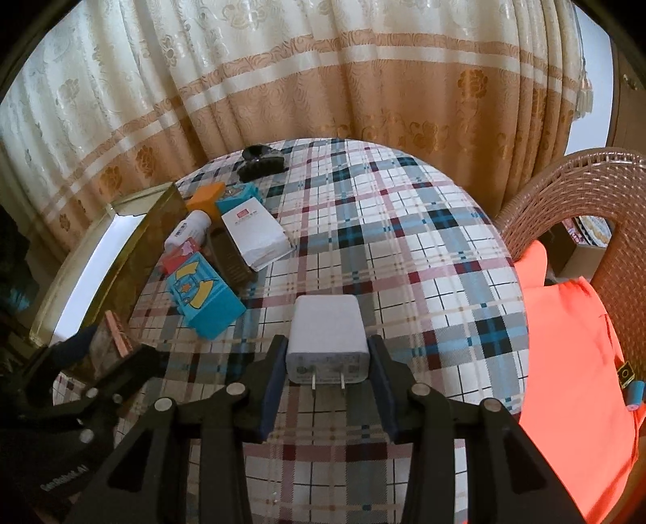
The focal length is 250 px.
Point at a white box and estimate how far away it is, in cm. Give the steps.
Pixel: (261, 239)
Edges: (236, 245), (277, 221)
Size in the image = √((277 − 236)² + (245 − 221)²) = 48 px
Actual size ≈ 4.0 cm
Distance from the camera = focal length × actual size / size in the image = 250 × 4.0 / 48 = 20.8 cm
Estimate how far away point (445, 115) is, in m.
0.410
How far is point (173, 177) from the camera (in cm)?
50.9
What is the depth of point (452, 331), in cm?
13.2
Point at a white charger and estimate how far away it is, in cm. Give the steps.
Pixel: (328, 346)
Edges: (288, 341), (366, 341)
Size in the image = 366 − 288 = 78 px
Actual size ≈ 3.5 cm
Distance from the camera = focal length × actual size / size in the image = 250 × 3.5 / 78 = 11.2 cm
